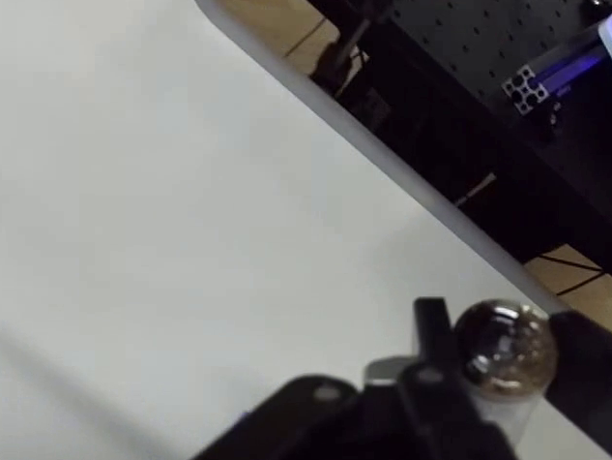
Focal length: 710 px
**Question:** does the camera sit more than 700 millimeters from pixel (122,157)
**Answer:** nope

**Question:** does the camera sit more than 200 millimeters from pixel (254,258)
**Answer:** yep

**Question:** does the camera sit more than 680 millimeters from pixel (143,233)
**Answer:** nope

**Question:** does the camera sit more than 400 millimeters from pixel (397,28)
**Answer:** yep

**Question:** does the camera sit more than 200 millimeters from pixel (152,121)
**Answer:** yep

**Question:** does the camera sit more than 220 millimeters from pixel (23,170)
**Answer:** yep

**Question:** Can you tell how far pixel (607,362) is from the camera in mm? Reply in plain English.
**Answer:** The range from the camera to pixel (607,362) is 132 millimeters.

